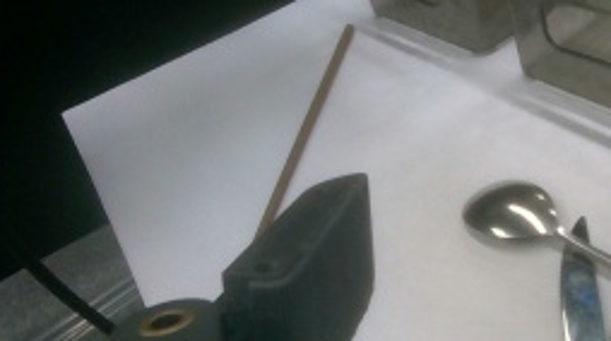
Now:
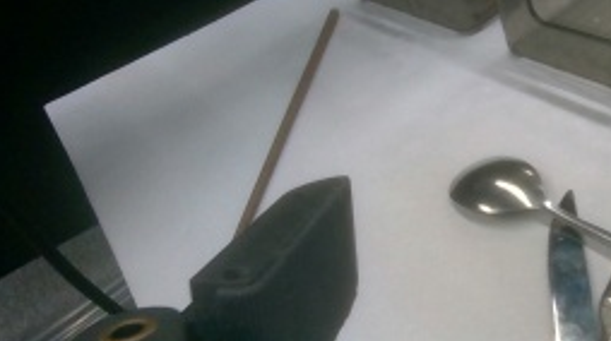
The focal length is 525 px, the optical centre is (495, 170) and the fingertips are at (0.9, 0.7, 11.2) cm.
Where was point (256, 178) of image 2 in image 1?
[271, 193]
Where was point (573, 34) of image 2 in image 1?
[588, 61]
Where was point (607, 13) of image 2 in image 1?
out of view
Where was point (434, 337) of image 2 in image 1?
out of view
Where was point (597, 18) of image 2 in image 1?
out of view
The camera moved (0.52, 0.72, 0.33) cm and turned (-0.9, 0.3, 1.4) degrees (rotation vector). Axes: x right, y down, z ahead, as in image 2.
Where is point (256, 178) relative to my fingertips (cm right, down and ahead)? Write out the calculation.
In image 1: (271, 193)
Lens distortion: small
With the camera's turn undone = (271, 193) rotated by (0.9, -0.3, -1.4) degrees = (268, 190)
Disparity in x = 268 - 256 = 12 px
Pixels from centre = 268 - 495 = -227 px
Depth = (focal length * move right - pixels from centre * move ahead) / disparity = (525 * 0.52 - (-227) * 0.33) / 12 = (273 - (-74.91)) / 12 = 347.91 / 12 = 29.0 cm
Right of the camera = (x - centre x) * depth / focal length = (256 - 495) * 29.0 / 525 = -13.2 cm
Down from the camera = (y - centre y) * depth / focal length = (178 - 170) * 29.0 / 525 = 0.4 cm
From the fingertips = (right, down, depth) - fingertips = (-13.2, 0.4, 29.0) - (0.9, 0.7, 11.2) = (-14.1, -0.3, 17.8) cm
If I closed now, would that point be between the fingertips? no
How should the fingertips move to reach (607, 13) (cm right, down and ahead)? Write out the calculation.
In image 1: out of view, so can't triangulate
Estimated depth ≈ 24.7 cm
Right of the camera = (x - centre x) * depth / focal length = (607 - 495) * 24.7 / 525 = 5.3 cm
Down from the camera = (y - centre y) * depth / focal length = (13 - 170) * 24.7 / 525 = -7.4 cm
From the fingertips = (right, down, depth) - fingertips = (5.3, -7.4, 24.7) - (0.9, 0.7, 11.2) = (4.4, -8.1, 13.5) cm
If I closed now, would that point be between the fingertips? no
